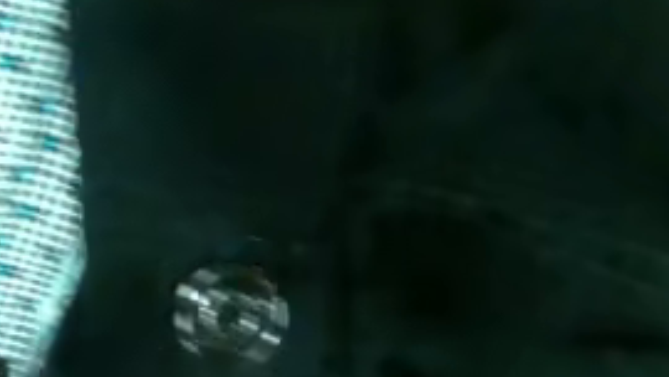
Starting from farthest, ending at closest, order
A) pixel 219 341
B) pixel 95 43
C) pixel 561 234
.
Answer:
pixel 561 234 → pixel 219 341 → pixel 95 43

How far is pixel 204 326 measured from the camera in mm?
125

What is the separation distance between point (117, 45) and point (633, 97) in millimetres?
92

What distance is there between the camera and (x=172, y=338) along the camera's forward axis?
0.409 ft

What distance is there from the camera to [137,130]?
0.368ft

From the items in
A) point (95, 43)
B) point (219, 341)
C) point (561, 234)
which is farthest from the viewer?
point (561, 234)

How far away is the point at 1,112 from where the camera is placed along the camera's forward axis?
104 mm

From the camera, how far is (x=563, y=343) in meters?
0.16

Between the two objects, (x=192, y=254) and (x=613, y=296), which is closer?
(x=192, y=254)

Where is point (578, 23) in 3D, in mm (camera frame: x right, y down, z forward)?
(40, -28, 139)

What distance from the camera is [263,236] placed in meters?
0.12

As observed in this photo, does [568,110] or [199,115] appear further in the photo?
[568,110]

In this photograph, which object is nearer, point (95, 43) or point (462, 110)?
point (95, 43)

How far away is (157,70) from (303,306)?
0.146 ft

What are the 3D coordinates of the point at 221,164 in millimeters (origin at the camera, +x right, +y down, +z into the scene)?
(-17, -4, 119)

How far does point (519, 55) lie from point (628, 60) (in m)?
0.02

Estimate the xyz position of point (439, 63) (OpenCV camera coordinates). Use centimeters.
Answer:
(1.6, -2.0, 12.9)

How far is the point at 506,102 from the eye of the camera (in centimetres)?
13.8

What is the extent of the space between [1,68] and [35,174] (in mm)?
16

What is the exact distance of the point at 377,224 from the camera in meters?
0.13

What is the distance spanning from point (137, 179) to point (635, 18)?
89 mm

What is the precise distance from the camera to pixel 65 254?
0.11 metres
